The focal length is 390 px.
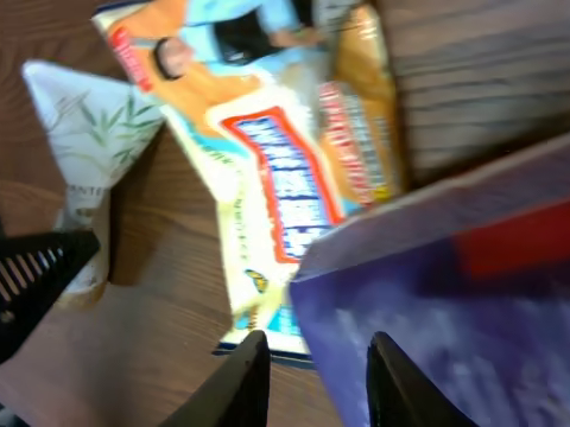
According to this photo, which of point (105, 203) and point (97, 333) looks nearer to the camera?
point (105, 203)

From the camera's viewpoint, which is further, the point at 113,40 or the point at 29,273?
the point at 29,273

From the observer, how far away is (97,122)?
0.23 meters

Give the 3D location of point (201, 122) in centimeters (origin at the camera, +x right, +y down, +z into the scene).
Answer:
(-3.8, -4.1, 17.9)

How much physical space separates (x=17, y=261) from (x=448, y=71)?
0.23 m

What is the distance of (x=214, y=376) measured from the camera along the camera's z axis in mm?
71

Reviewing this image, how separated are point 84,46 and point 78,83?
3.41 inches

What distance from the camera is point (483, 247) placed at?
0.306 ft

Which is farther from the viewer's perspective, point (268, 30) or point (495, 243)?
point (268, 30)

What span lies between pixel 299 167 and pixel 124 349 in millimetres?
311

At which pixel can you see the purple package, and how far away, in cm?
[498,298], 9.4 cm

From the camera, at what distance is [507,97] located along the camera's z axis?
5.77 inches

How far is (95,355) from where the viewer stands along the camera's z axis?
1.392ft

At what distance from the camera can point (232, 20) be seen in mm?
146

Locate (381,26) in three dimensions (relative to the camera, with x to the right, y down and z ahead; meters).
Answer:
(0.043, -0.082, 0.165)

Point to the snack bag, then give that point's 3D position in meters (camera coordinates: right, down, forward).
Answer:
(285, 155), at (0.001, -0.025, 0.170)

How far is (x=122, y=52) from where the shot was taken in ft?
0.60

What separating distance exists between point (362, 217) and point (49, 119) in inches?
7.61

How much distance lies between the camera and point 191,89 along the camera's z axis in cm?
16.8
